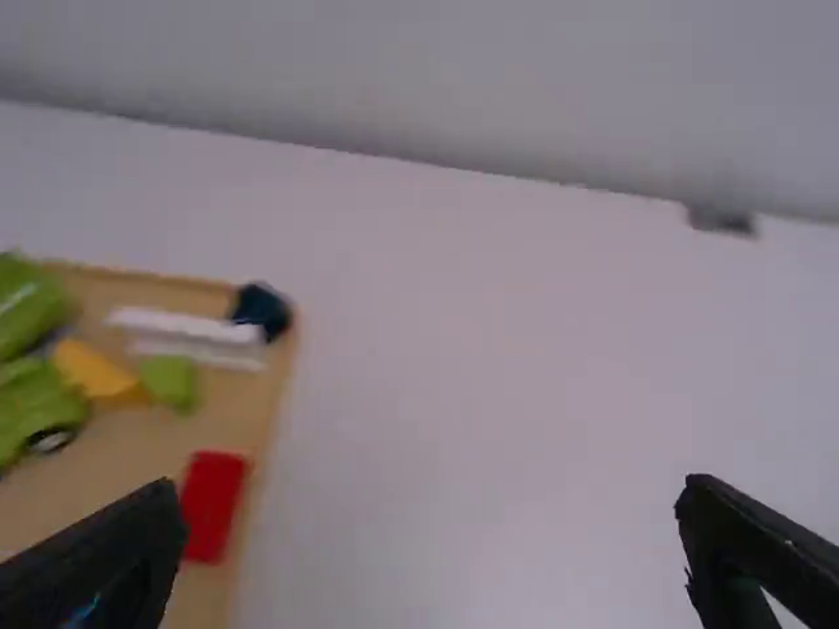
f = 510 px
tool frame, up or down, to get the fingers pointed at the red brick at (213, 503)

Shift down.

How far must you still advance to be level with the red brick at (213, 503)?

160 millimeters more.

